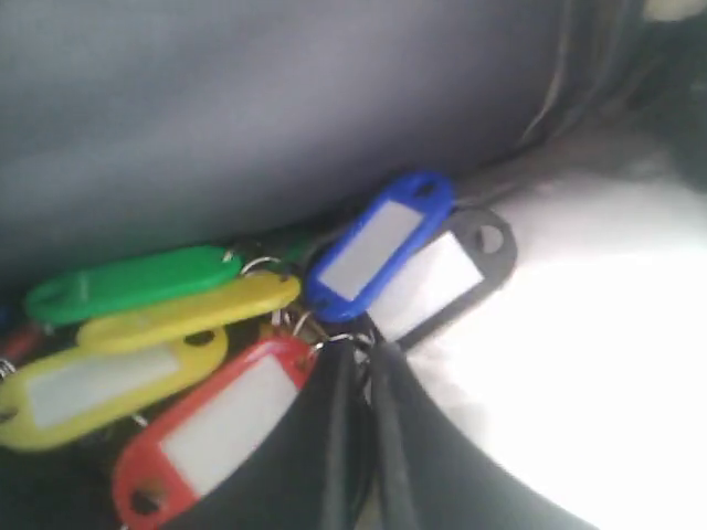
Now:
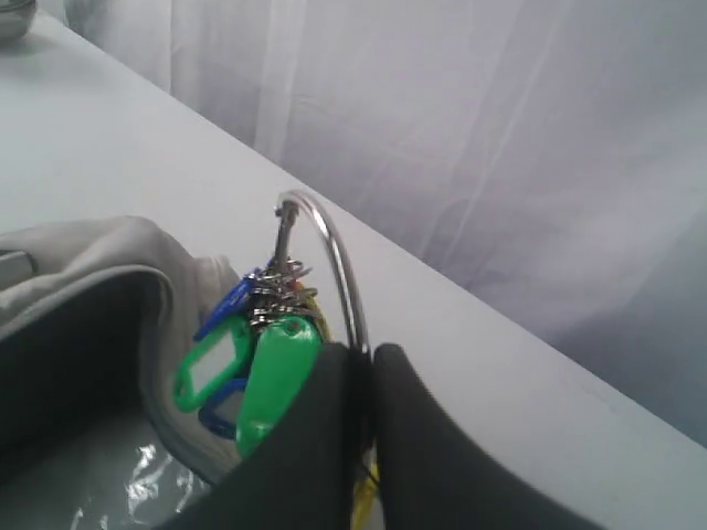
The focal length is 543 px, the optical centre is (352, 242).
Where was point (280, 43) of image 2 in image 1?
out of view
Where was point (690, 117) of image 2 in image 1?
out of view
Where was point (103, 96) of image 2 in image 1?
out of view
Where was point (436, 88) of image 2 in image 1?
out of view
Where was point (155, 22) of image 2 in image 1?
out of view
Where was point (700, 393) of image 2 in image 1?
out of view
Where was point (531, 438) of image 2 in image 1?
out of view
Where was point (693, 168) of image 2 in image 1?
out of view
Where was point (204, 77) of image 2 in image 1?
out of view
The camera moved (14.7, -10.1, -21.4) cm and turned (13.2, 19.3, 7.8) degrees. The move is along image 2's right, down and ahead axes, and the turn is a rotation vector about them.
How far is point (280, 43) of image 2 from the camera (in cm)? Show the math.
Match in image 1: out of view, so can't triangulate
Estimated depth ≈ 78.0 cm
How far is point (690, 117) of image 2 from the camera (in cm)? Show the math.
Match in image 1: out of view, so can't triangulate
Estimated depth ≈ 52.7 cm
